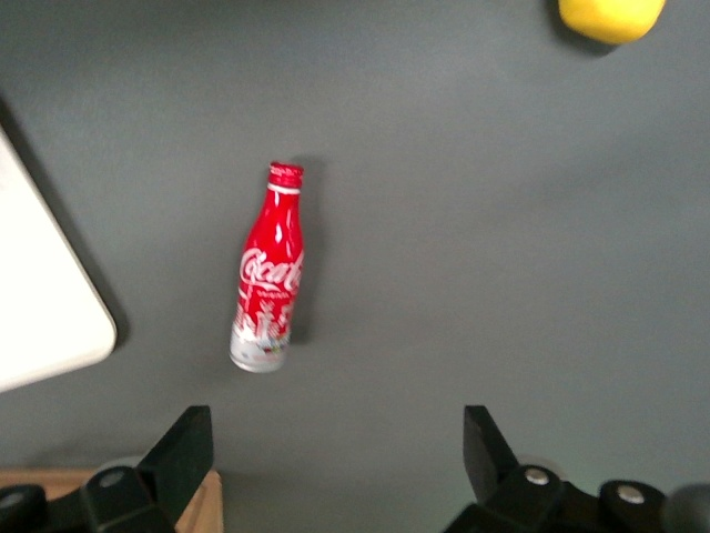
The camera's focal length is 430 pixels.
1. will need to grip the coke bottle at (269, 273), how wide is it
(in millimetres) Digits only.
51
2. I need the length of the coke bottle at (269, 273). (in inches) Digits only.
7.2
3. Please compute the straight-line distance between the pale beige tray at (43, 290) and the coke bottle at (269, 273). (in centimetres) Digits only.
22.2
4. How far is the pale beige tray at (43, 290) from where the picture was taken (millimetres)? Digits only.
390
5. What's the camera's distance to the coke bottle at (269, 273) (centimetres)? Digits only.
34.9
